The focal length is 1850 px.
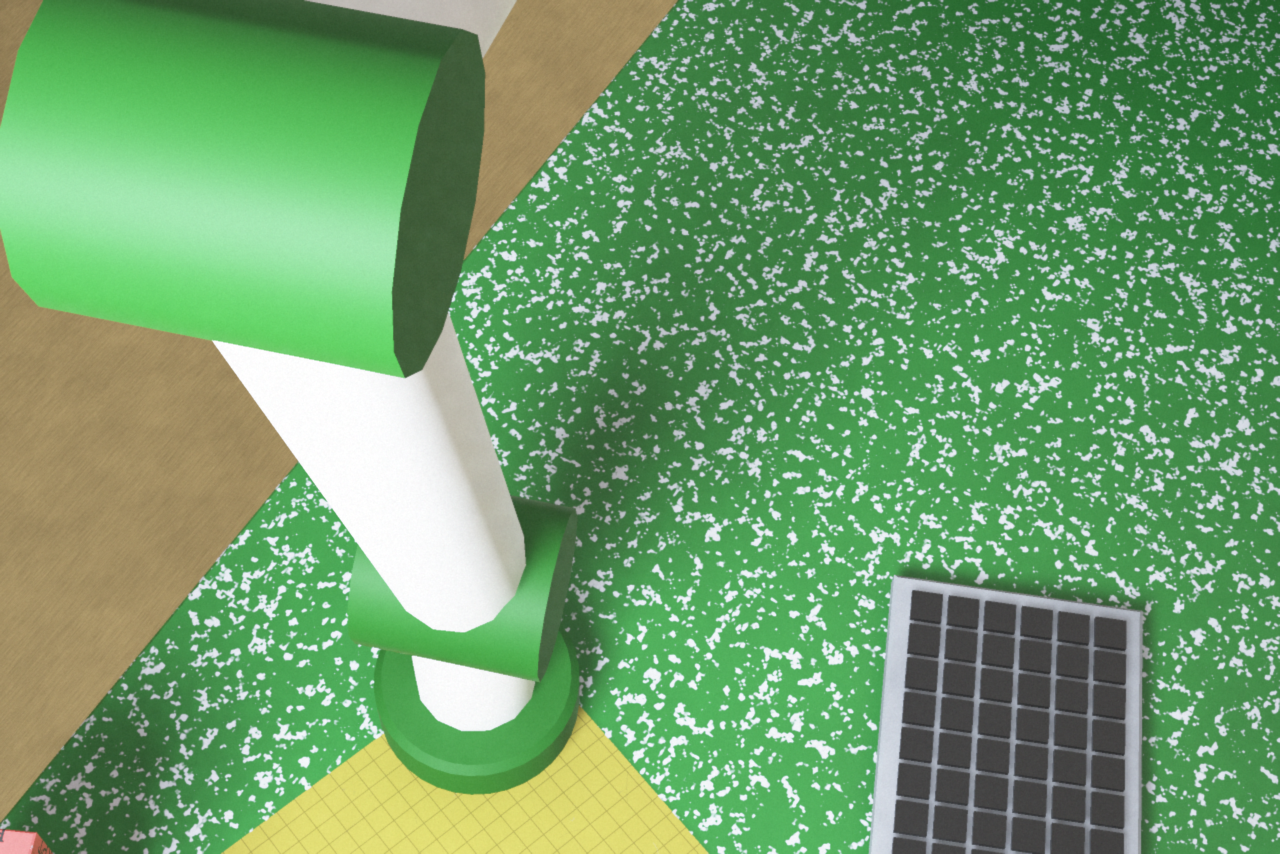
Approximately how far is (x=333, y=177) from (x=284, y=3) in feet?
0.156

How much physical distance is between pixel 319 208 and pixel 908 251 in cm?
75.7

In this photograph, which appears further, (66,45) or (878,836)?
(878,836)

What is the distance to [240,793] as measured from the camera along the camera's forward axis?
0.908m

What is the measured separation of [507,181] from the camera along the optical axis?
1871 millimetres

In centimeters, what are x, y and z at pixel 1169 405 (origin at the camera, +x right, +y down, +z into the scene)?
(29.8, -1.2, 104.0)

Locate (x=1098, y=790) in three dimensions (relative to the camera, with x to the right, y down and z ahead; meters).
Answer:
(0.226, 0.179, 0.909)

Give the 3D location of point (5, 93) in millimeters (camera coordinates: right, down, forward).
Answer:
(-656, -345, 1908)

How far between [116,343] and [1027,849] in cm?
114.2

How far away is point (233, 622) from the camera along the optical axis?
3.131 feet

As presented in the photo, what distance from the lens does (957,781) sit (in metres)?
0.906

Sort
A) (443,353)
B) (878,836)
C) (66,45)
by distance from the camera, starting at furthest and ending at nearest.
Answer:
(878,836), (443,353), (66,45)

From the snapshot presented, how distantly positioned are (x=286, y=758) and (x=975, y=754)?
34.2 centimetres

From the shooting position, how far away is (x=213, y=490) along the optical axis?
168.2 cm

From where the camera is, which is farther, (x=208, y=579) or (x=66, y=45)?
(x=208, y=579)

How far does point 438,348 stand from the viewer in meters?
0.497

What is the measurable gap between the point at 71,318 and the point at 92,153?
57.80 inches

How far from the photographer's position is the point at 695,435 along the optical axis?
102.0 cm

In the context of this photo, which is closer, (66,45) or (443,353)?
(66,45)

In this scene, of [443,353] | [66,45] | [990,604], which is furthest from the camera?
[990,604]

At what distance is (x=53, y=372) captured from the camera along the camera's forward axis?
174.0 cm

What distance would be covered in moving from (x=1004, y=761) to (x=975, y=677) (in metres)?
0.047

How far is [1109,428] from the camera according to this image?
1031 mm
